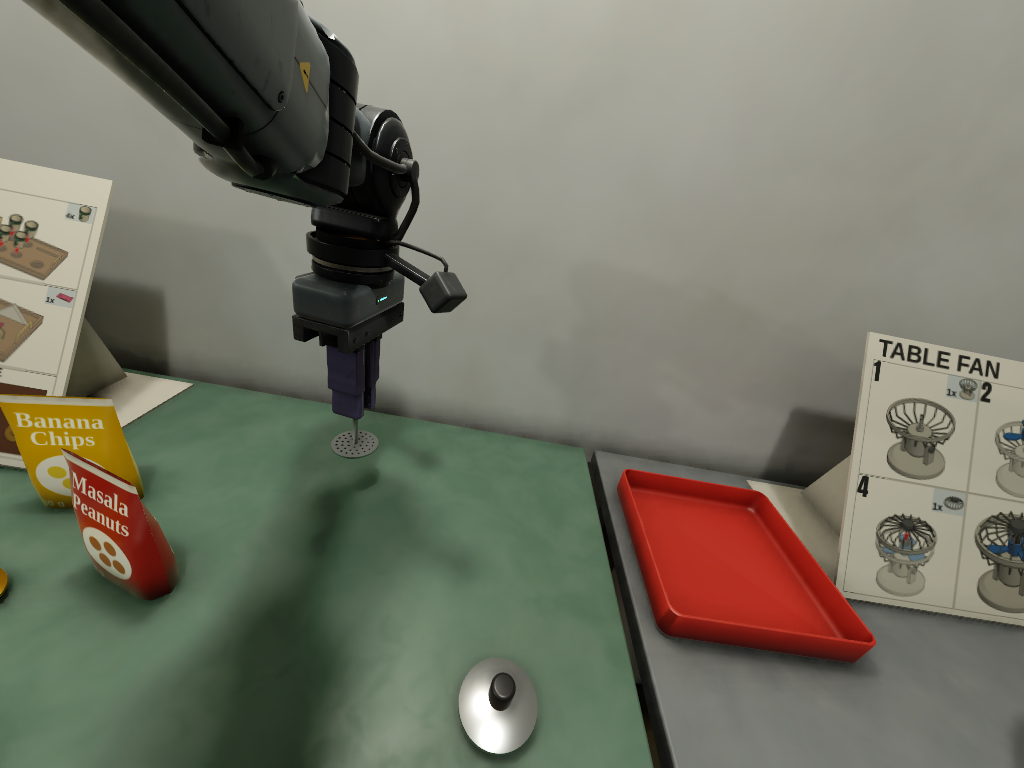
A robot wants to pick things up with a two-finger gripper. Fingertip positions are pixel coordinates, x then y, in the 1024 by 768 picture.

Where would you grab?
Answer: [[73, 522], [137, 483]]

